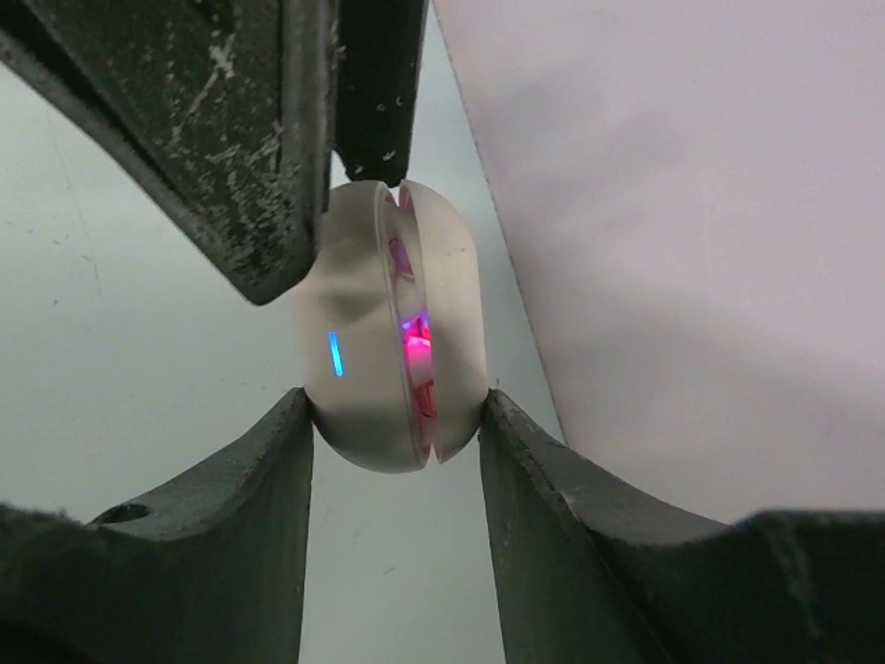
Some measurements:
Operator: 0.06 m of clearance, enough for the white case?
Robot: yes
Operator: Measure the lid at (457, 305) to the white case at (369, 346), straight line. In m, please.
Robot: 0.020
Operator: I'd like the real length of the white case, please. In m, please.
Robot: 0.064
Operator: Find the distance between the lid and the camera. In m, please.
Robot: 0.124
